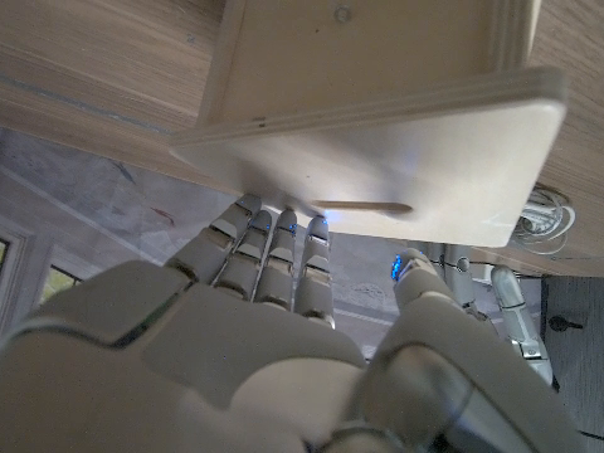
Between the spot at (589, 191) and the spot at (178, 220), the one closer to the camera is the spot at (589, 191).
The z-distance from the camera to the spot at (79, 184) is 63.9 centimetres.
Comparing how far the spot at (77, 217) and the spot at (593, 152) are from the camera, the farther is the spot at (77, 217).
Looking through the camera, the spot at (53, 40) is about 29.0 centimetres away.
Looking through the camera, the spot at (135, 33) is about 26.3 centimetres away.
